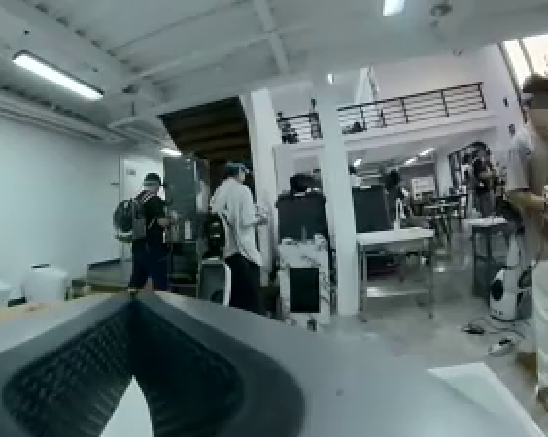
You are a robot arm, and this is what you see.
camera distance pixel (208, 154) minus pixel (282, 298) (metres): 0.87
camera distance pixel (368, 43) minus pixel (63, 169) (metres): -0.67
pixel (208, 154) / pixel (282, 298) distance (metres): 2.13
